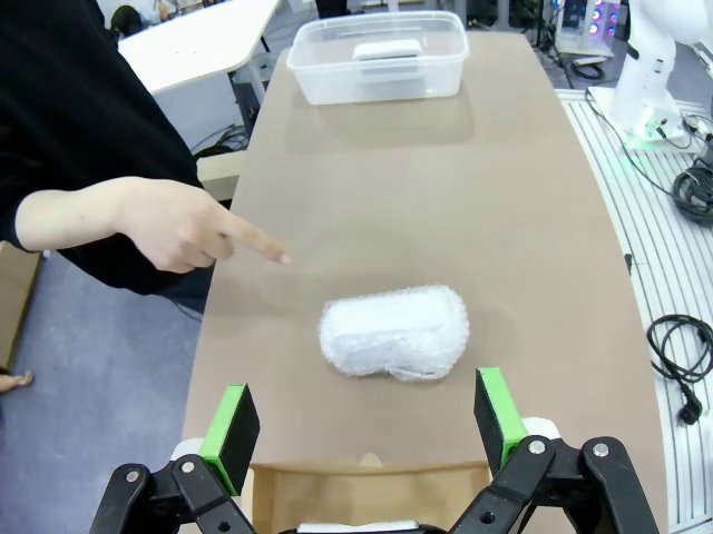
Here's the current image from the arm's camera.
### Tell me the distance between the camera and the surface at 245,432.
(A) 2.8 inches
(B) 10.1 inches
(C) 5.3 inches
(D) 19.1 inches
(C)

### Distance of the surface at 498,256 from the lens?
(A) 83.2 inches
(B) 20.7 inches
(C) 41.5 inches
(B)

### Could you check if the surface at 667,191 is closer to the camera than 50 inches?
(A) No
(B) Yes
(B)

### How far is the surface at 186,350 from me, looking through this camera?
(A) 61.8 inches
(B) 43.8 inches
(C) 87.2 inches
(A)

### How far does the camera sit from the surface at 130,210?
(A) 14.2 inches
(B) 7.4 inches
(A)

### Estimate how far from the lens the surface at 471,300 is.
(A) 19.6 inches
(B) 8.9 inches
(A)

